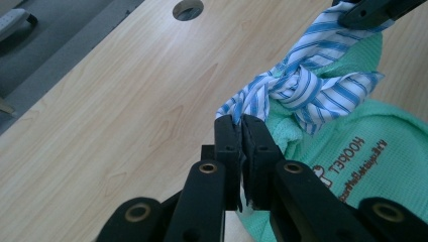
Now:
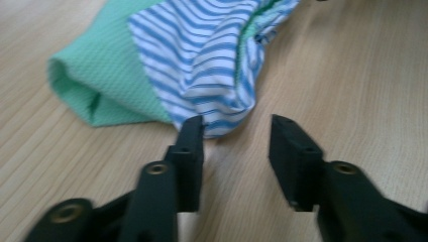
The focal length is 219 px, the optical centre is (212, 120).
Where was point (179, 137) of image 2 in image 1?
on the gripper
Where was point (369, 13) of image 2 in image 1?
out of view
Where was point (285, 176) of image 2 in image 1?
on the gripper
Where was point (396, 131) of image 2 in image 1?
out of view
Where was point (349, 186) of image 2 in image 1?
on the gripper
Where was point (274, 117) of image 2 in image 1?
on the gripper
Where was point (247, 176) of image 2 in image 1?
out of view
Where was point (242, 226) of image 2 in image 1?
out of view
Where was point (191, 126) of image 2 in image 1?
on the gripper
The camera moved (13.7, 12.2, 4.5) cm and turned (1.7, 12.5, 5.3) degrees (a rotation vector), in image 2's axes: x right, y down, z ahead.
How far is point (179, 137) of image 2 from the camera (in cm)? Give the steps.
Match in image 1: it moves with the camera, so can't triangulate
Depth by eye ≈ 8.3 cm
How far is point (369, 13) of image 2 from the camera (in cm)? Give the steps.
Match in image 1: out of view, so can't triangulate
Depth by eye ≈ 18.4 cm
